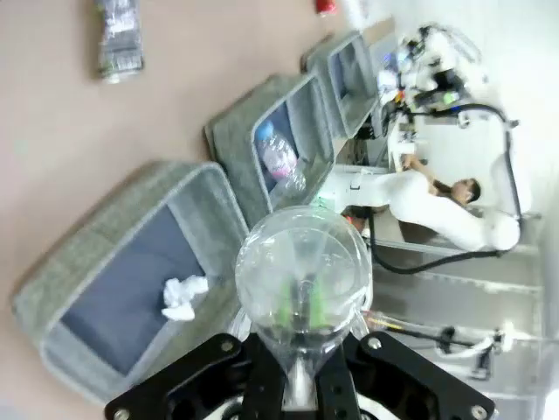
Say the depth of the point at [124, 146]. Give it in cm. 33.3
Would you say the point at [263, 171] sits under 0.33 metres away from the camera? no
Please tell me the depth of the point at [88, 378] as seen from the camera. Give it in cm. 28.8
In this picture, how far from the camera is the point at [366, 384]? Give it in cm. 10.1
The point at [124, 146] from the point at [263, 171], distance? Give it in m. 0.291
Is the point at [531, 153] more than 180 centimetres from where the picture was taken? yes
